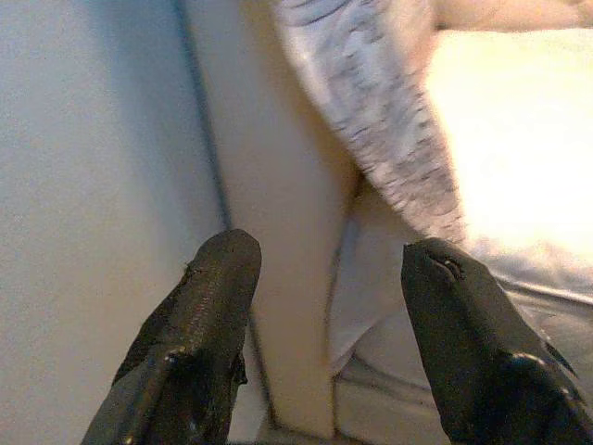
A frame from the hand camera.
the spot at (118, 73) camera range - 307 mm
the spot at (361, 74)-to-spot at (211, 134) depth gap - 119 mm
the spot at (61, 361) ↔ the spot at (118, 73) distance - 235 mm
